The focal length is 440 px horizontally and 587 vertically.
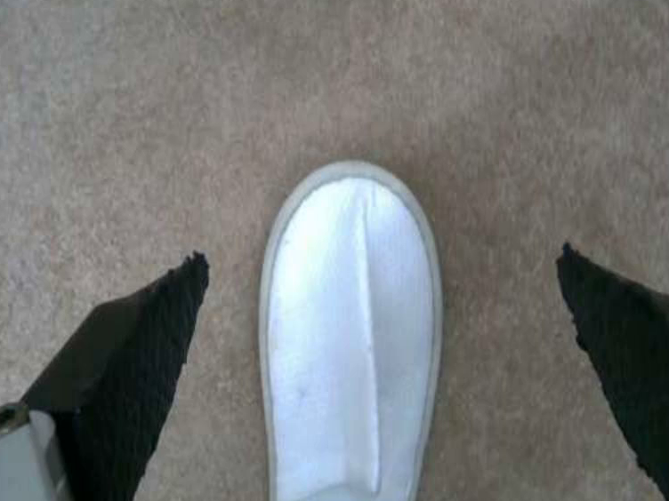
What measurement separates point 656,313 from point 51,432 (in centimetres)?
11.4

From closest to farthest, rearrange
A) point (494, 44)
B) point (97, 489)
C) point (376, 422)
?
point (97, 489) → point (376, 422) → point (494, 44)

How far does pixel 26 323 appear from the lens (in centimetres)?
28.0

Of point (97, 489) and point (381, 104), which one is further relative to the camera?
point (381, 104)

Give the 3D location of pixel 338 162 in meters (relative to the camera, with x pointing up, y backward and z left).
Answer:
(0.042, -0.276, -0.003)

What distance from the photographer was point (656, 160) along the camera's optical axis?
0.275 metres

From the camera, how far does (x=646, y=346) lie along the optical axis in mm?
89

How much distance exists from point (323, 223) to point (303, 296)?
0.034 m

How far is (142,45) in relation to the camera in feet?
0.897

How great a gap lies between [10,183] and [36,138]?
27 mm

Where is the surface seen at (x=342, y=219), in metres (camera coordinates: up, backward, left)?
(0.013, -0.248, -0.005)

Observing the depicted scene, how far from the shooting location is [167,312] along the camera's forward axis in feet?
0.338

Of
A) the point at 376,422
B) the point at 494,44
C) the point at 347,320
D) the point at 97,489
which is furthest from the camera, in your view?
the point at 494,44

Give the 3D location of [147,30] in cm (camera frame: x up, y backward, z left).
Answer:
(10.1, -27.3, 11.4)

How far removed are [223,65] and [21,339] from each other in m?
0.184

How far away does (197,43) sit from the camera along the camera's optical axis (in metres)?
0.273

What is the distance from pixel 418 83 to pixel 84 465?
0.247 meters

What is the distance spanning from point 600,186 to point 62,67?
1.126 ft

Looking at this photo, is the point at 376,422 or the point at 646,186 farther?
the point at 646,186

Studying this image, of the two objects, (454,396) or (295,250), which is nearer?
(295,250)

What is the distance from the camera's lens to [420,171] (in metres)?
0.276

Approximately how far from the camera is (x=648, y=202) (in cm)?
27.6

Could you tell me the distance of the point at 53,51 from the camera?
10.78 inches
